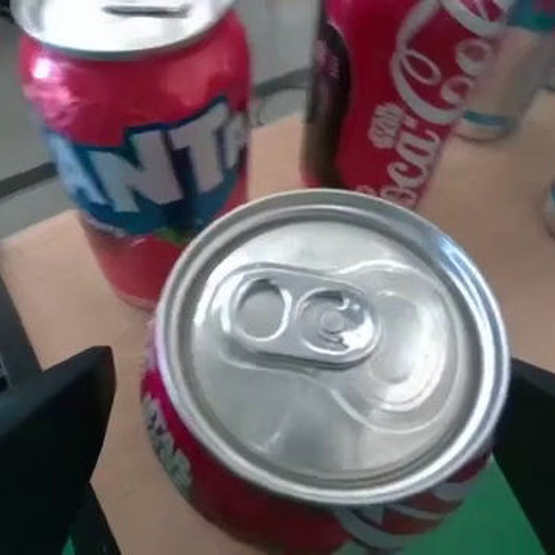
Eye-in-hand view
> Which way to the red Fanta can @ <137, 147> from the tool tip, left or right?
Easy: left.
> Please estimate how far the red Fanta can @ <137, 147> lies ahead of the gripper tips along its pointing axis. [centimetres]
It's 3.7cm.
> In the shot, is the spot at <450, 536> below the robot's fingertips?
Yes.
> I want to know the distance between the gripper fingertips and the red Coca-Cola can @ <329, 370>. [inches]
Estimated at 1.2in.
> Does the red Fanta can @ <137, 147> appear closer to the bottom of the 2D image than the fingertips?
No.
